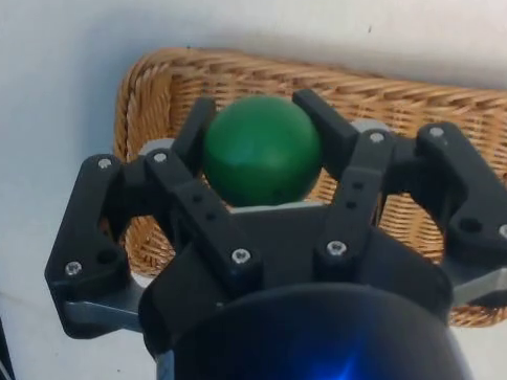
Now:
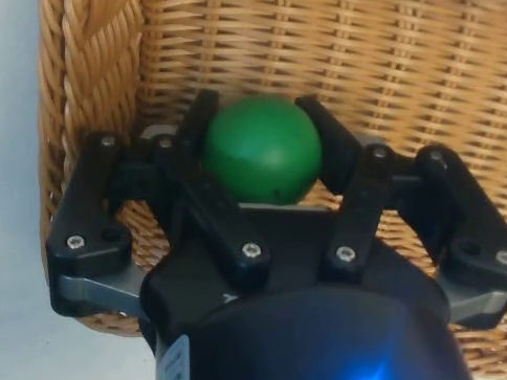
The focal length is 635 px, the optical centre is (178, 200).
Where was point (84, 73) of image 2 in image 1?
[137, 136]
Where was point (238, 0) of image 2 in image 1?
[225, 88]
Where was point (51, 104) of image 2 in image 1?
[119, 152]
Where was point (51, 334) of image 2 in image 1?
hidden
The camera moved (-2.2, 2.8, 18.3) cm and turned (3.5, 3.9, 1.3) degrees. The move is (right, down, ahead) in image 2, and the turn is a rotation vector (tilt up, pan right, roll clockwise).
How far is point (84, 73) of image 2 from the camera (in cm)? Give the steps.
Match in image 1: (137, 136)
Lens distortion: small
With the camera's turn undone = (137, 136) rotated by (-3.5, -3.9, -1.3) degrees = (93, 176)
Parallax in y = 176 - 73 = 103 px
Pixels from centre = 176 - 200 = -24 px
Depth = (focal length * move down - pixels from centre * move ahead) / parallax = (635 * 2.8 - (-24) * 18.3) / 103 = (1778 - (-439.2)) / 103 = 2217.2 / 103 = 21.5 cm
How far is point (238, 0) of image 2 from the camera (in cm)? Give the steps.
Match in image 1: (225, 88)
Lens distortion: small
With the camera's turn undone = (225, 88) rotated by (-3.5, -3.9, -1.3) degrees = (179, 127)
Parallax in y = 127 - 0 = 127 px
Pixels from centre = 127 - 200 = -73 px
Depth = (focal length * move down - pixels from centre * move ahead) / parallax = (635 * 2.8 - (-73) * 18.3) / 127 = (1778 - (-1335.9)) / 127 = 3113.9 / 127 = 24.5 cm
